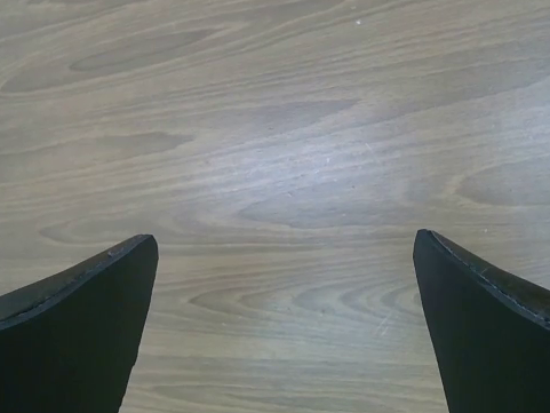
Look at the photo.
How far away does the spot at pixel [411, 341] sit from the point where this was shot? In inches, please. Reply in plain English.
The distance from the camera to the spot at pixel [411, 341] is 11.7 inches.
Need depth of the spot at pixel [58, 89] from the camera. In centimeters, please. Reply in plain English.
Seen from the camera, the spot at pixel [58, 89] lies at a depth of 42.3 centimeters.
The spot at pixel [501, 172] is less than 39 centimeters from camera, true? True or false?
True
